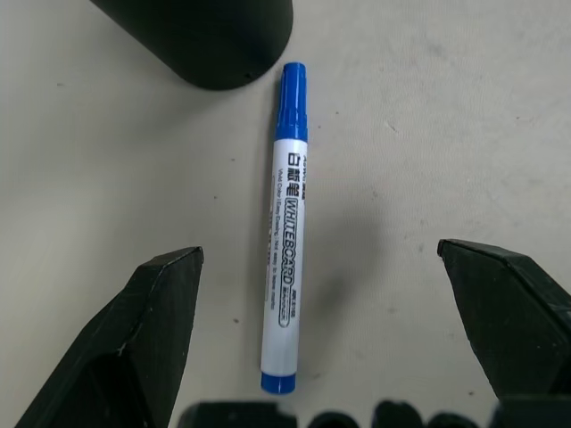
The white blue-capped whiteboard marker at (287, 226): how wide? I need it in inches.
It's about 0.5 inches across.
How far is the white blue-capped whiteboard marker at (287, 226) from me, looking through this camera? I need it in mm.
Roughly 131 millimetres from the viewpoint.
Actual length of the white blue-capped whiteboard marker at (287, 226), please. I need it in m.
0.126 metres end to end.
